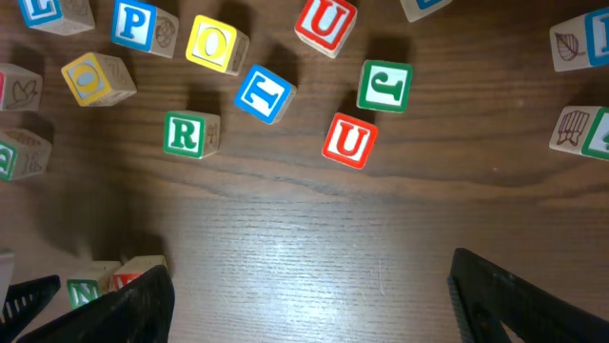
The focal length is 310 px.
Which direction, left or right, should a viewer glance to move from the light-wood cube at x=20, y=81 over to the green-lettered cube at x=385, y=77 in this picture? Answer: Right.
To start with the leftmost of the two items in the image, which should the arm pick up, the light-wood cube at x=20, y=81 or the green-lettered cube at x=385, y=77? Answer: The light-wood cube.
